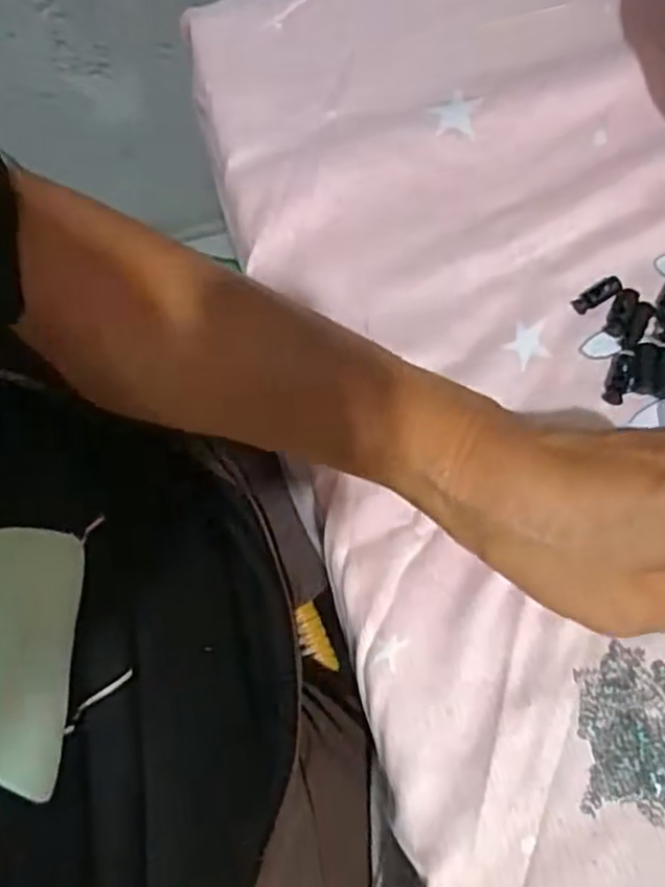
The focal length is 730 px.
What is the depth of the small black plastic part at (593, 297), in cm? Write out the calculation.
Edge pixels: (573, 309), (619, 280)
True size ~ 2.7 cm
Size in the image = sqrt((619 - 573)**2 + (309 - 280)**2) = 54 px
Distance = focal length * true size / size in the image = 730 * 2.7 / 54 = 36.5 cm
